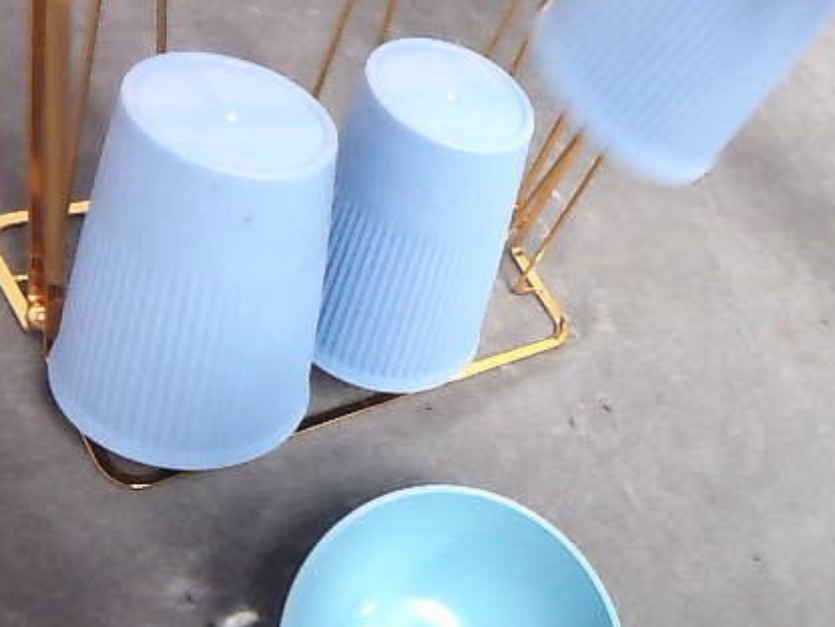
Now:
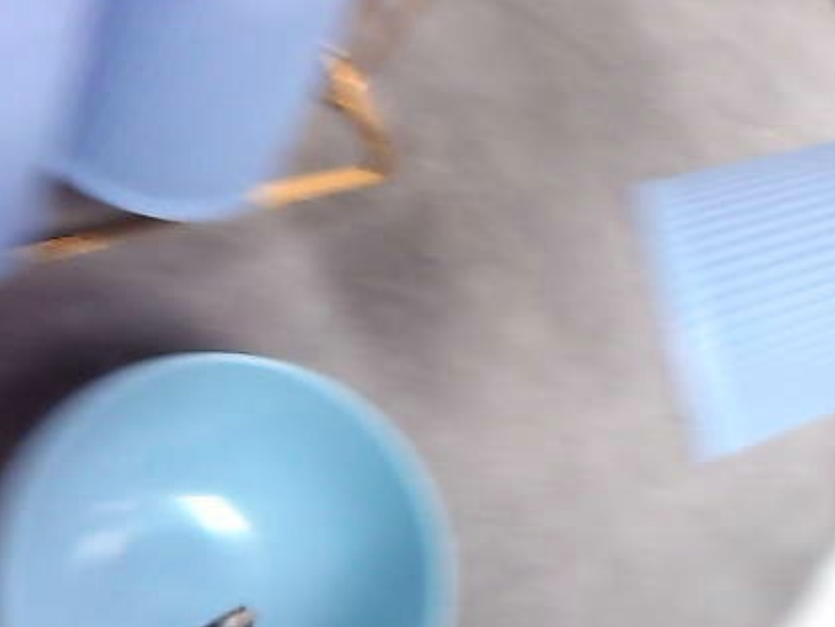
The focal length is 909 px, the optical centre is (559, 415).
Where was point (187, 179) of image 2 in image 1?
[408, 359]
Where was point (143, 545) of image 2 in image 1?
out of view
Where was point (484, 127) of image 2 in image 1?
[650, 292]
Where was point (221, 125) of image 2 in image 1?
[428, 315]
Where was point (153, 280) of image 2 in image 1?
[390, 441]
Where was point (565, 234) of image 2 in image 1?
[732, 371]
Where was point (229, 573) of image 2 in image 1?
out of view
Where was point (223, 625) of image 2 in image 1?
on the gripper
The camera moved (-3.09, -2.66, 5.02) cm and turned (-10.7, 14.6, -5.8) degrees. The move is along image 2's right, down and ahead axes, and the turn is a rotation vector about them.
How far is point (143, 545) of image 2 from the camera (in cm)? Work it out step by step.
Match in image 1: out of view, so can't triangulate
Depth: about 26.5 cm
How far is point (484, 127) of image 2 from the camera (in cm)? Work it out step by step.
Match in image 1: (650, 292)
Lens distortion: small
Without the rotation = (650, 292) rotated by (10.7, -14.6, 5.8) degrees = (437, 109)
Shift in x = 437 - 484 = -47 px
Pixels from centre = 437 - 559 = -122 px
Depth = (focal length * move right - pixels from centre * move ahead) / shift = (909 * (-3.09) - (-122) * 5.02) / (-47) = (-2808.81 - (-612.44)) / (-47) = -2196.37 / (-47) = 46.7 cm
